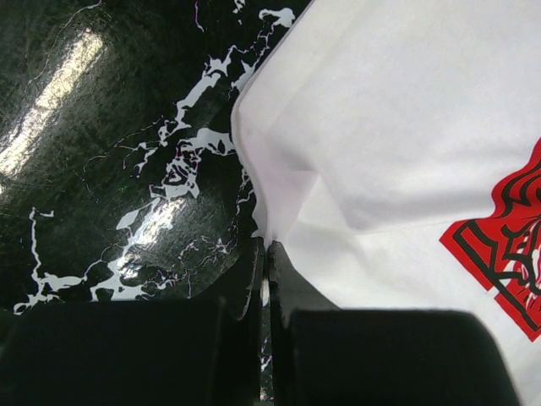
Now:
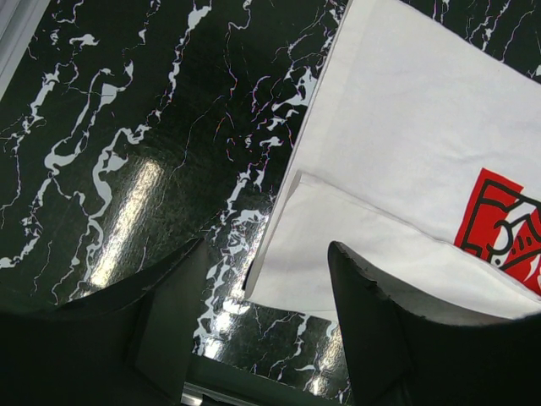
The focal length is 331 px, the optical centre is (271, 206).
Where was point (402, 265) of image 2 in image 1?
[403, 257]
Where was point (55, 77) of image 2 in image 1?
out of view
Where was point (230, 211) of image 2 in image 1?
[179, 125]
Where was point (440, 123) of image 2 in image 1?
[523, 73]
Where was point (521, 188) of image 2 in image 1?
out of view
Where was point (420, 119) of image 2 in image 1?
[503, 58]
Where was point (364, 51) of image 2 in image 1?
out of view
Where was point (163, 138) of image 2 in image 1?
out of view
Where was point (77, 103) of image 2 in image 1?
out of view
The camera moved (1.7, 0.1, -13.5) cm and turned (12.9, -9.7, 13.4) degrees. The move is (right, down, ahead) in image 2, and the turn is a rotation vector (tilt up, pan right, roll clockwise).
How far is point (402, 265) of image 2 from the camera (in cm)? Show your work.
Same point in image 1: (403, 257)
Lens distortion: small
With the camera's turn undone = (403, 257) rotated by (-12.9, 9.7, -13.4) degrees = (502, 301)
Parallax in x = 502 − 402 = 100 px
Pixels from centre = 502 − 271 = 231 px
Depth = (focal length × move right − pixels from centre × move ahead) / parallax = (331 × 1.7 − 231 × (-13.5)) / 100 = (562.7 − (-3118.5)) / 100 = 3681.2 / 100 = 36.8 cm
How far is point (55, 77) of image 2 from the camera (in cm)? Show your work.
Same point in image 1: out of view, so can't triangulate
Depth by eye ≈ 28.6 cm
